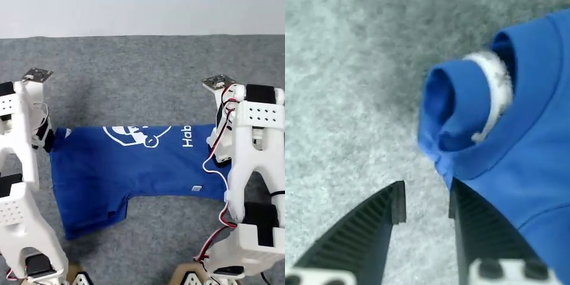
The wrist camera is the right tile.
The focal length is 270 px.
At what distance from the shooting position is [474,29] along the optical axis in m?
0.132

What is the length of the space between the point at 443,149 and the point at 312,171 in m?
0.080

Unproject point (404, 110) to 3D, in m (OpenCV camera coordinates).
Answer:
(-0.013, -0.017, 0.145)

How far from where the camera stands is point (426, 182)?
16.4 centimetres

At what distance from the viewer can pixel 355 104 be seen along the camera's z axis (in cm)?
14.2

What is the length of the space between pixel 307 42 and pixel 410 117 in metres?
0.062

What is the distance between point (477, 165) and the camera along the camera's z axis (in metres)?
0.139

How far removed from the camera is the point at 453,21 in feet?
0.425

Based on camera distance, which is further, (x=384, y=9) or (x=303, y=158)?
(x=303, y=158)

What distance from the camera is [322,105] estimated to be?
0.142 meters

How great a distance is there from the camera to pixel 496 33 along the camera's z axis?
0.128 metres

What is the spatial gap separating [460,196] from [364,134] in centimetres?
6.6

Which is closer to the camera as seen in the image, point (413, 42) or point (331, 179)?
point (413, 42)

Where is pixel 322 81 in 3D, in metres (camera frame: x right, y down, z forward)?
(-0.054, -0.031, 0.137)

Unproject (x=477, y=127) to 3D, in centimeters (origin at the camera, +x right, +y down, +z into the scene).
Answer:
(2.4, -0.7, 12.7)

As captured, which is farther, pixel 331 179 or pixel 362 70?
pixel 331 179

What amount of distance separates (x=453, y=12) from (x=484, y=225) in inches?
3.82

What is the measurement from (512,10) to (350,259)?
127mm

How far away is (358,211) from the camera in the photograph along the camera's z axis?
0.342 feet

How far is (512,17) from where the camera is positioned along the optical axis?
130 mm
